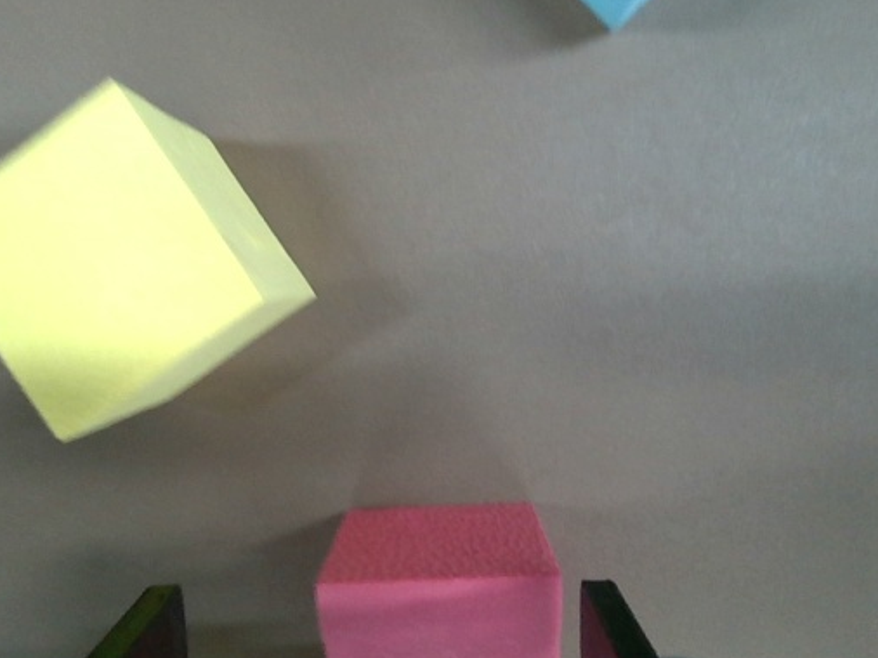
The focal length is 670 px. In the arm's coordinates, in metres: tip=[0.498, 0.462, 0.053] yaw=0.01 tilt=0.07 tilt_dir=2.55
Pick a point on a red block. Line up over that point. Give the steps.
Red block: at (436, 636)
Spot straight below the gripper: (383, 594)
Error right in the image ~ 0.013 m
Error up in the image ~ -0.008 m
Image right, in the arm's axes = (cos(yaw), sin(yaw)) = (cos(0.01), sin(0.01)) = (1.000, 0.010)
Image up, in the arm's axes = (-sin(yaw), cos(yaw)) = (-0.010, 1.000)
Move = error right * image right + error up * image up = 0.013 * (1.000, 0.010) + (-0.008) * (-0.010, 1.000) = (0.013, -0.008) m
Target = tip + move = (0.498, 0.462) + (0.013, -0.008) = (0.511, 0.454) m
Distance to move = sqrt(0.013**2 + (-0.008)**2) = 0.015 m
Lined up already (within 0.02 m)? 0.015 < 0.02, so yes
